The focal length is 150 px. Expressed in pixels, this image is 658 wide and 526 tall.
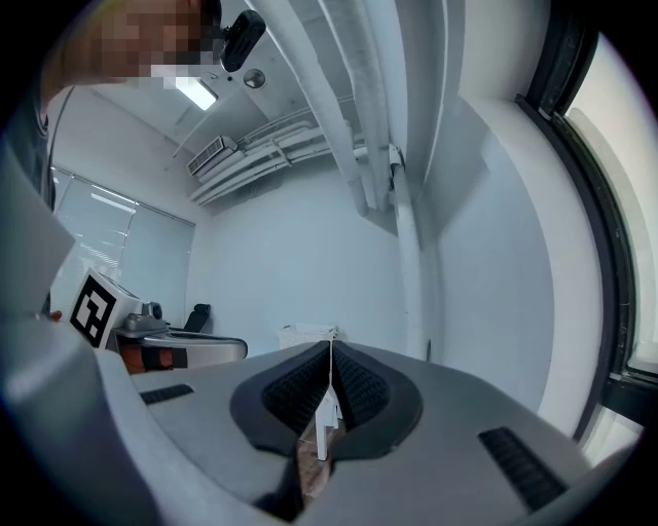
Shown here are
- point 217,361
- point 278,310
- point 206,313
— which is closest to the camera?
point 217,361

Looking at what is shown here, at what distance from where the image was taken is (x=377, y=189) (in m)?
1.06

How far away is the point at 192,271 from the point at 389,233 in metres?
2.84

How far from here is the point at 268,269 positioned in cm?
171.0

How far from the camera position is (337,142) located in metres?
0.68

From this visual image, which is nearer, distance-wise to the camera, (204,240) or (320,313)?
(320,313)

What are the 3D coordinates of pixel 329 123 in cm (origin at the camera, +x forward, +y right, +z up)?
(57.2, -0.7, 64.6)

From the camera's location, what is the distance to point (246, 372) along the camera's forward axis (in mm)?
66

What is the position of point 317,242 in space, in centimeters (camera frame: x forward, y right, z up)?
(157.6, -14.2, 21.2)

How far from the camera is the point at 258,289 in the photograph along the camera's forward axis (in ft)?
5.61

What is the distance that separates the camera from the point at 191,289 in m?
1.95

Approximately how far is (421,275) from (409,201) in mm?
442

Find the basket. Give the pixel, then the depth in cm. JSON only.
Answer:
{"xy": [302, 333], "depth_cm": 103.4}

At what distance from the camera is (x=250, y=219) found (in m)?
1.97

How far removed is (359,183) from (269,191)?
1.45 metres

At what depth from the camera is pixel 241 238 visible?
6.433ft

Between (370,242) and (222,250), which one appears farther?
(222,250)

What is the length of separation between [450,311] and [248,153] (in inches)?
94.07
